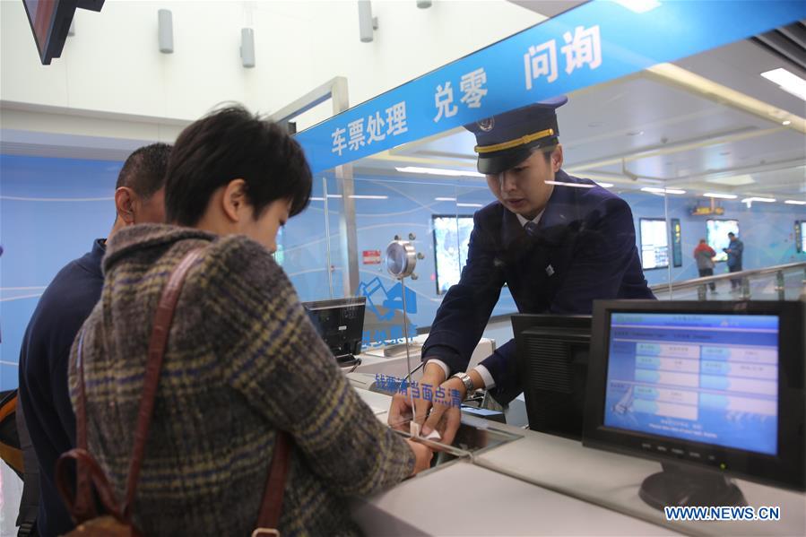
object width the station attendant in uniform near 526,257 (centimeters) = 52.0
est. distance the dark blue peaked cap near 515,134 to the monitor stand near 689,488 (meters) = 1.029
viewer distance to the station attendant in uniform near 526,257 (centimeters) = 194.7
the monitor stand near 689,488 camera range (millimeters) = 1111
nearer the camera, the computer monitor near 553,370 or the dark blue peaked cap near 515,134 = computer monitor
